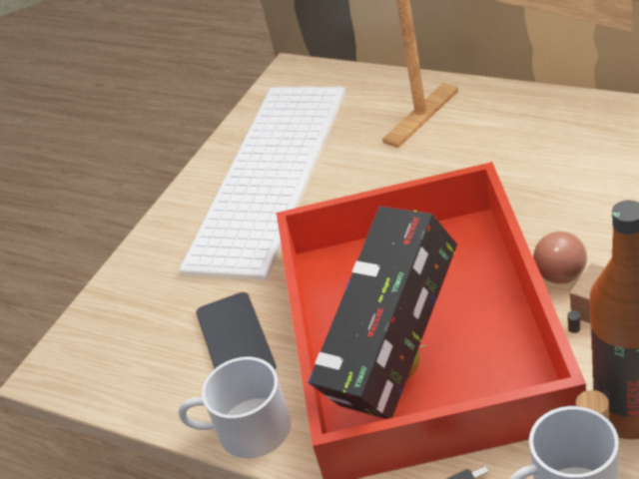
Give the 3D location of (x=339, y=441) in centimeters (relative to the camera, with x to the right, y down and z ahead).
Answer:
(2.2, 21.7, 116.3)

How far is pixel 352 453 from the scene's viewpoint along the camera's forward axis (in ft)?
3.871

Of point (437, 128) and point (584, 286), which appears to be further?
point (437, 128)

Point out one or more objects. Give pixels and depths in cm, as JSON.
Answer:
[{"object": "keyboard", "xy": [264, 185], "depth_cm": 160.6}, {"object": "cap", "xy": [573, 321], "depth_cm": 129.1}]

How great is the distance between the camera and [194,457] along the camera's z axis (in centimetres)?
127.7

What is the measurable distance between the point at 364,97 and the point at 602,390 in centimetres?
75.4

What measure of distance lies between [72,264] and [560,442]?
6.333ft

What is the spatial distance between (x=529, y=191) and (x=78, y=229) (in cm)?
171.8

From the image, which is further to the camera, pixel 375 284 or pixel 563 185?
pixel 563 185

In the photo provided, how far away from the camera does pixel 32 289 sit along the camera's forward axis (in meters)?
2.791

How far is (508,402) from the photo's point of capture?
115.8cm

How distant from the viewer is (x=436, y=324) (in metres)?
1.354

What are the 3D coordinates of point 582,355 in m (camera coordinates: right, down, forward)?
(0.310, 0.137, 1.278)

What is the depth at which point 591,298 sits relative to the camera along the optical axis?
1.087m

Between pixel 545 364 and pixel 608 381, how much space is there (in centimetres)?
14.8

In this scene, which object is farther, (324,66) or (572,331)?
(324,66)

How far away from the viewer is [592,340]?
112.1cm

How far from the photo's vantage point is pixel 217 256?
1.511 m
